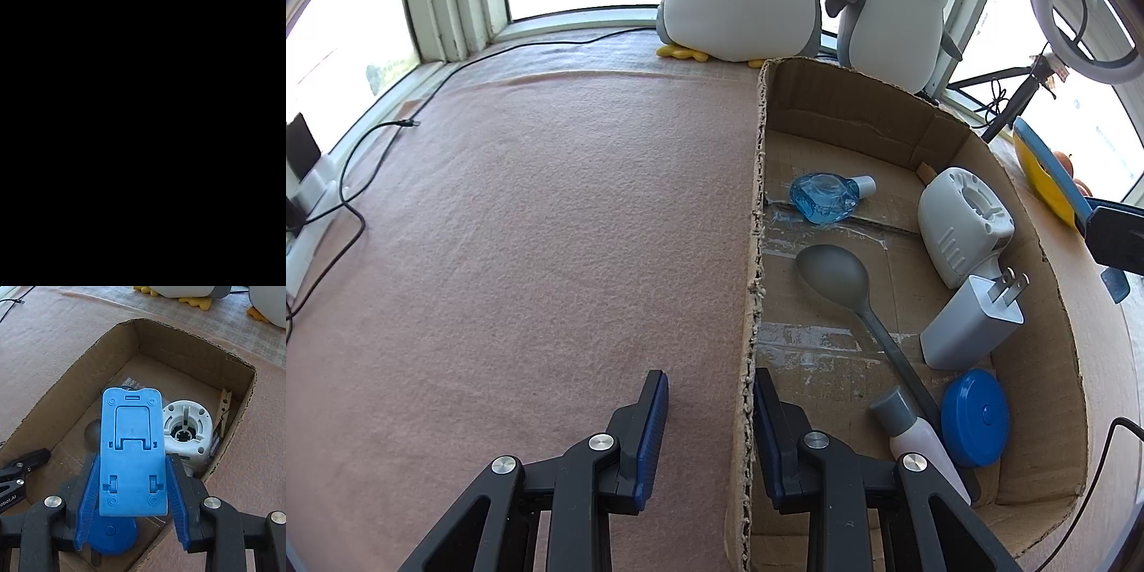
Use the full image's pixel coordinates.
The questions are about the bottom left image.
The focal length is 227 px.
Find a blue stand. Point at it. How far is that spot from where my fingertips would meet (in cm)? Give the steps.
Where the fingertips would meet: at (134, 464), depth ≈ 12.9 cm
Blue stand: at (131, 447), depth ≈ 11.7 cm
Ahead = object depth - fingertip depth = 11.7 - 12.9 = -1.2 cm
Right of the fingertips ≈ -0.2 cm
Down from the fingertips ≈ -1.3 cm
Straight-line distance = √(ahead² + right² + down²) = √((-1.2)² + (-0.2)² + (-1.3)²) = 1.8 cm
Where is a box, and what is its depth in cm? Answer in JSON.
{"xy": [235, 382], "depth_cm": 22.5}
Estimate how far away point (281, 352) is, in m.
0.28
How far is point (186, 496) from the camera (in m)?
0.08
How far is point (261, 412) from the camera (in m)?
0.24
